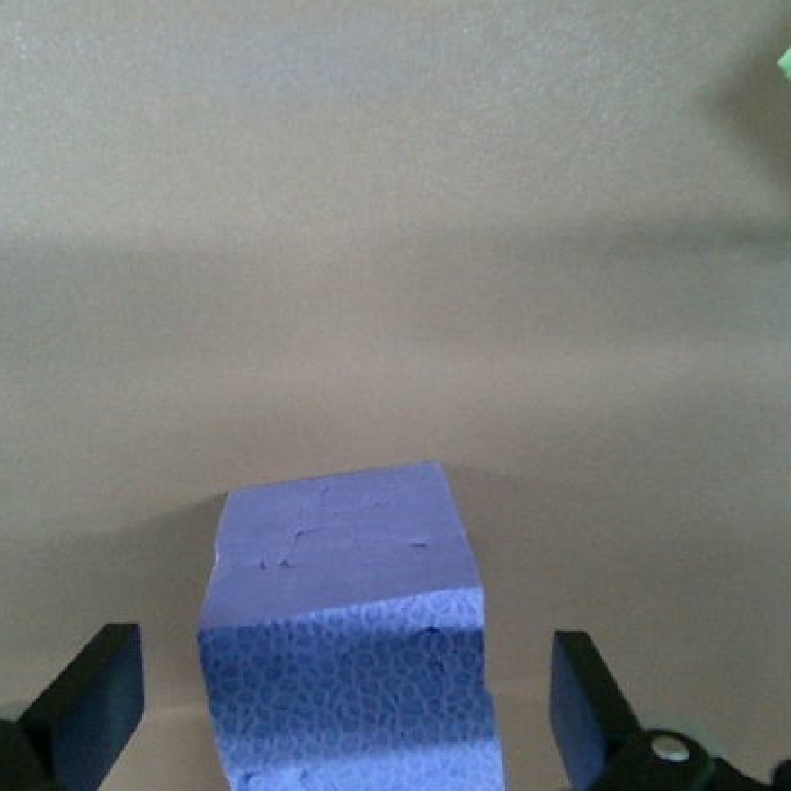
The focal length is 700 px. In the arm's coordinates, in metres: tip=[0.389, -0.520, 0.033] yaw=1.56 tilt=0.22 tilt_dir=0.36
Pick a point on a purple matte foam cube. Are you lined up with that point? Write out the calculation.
Purple matte foam cube: pixel (340, 622)
Going straight down, the gripper lands at: (348, 664)
Gap right in the image ≈ -0.001 m
Gap up in the image ≈ 0.030 m
Image right, in the arm's axes = (cos(yaw), sin(yaw)) = (cos(1.56), sin(1.56)) = (0.011, 1.000)
Image up, in the arm's axes = (-sin(yaw), cos(yaw)) = (-1.000, 0.011)
Move = gap right · image right + gap up · image up = -0.001 · (0.011, 1.000) + 0.030 · (-1.000, 0.011) = (-0.030, -0.001) m
Goal = tip + move = (0.389, -0.520) + (-0.030, -0.001) = (0.359, -0.521) m
Length of the move = √((-0.030)² + (-0.001)²) = 0.030 m
Lined up (within 0.02 m)? 0.030 ≥ 0.02, so no
